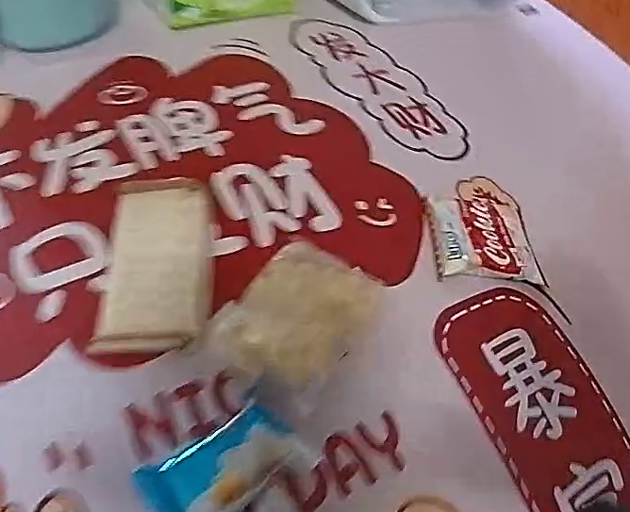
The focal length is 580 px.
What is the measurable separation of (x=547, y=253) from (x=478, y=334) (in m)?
0.102

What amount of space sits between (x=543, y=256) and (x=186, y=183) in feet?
0.816

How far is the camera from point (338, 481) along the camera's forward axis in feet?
0.880

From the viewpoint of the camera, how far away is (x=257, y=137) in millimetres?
422

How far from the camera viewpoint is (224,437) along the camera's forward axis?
0.821 ft

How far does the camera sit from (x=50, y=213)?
35.2 centimetres

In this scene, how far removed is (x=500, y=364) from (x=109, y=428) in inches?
8.79

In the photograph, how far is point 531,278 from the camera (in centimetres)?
36.1

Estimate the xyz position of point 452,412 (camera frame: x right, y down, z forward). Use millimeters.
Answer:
(77, 80, 303)

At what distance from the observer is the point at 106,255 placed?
0.335 m

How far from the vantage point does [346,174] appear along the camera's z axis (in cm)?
40.7

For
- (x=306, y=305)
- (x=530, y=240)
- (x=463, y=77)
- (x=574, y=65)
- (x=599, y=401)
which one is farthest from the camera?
(x=574, y=65)

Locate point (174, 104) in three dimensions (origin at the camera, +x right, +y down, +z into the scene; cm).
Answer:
(-10.3, -12.2, 43.9)

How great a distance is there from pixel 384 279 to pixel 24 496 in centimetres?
23.7

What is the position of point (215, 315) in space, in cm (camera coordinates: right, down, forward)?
(-5.5, 3.3, 31.8)

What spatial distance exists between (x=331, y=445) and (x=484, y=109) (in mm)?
343

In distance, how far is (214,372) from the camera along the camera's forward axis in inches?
11.62

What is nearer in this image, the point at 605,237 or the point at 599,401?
the point at 599,401

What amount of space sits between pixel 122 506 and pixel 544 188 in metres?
0.382

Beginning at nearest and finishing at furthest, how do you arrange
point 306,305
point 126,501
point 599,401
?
point 126,501 < point 306,305 < point 599,401

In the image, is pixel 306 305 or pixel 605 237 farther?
pixel 605 237

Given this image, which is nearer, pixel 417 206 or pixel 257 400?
pixel 257 400

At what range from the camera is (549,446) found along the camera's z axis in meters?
0.300
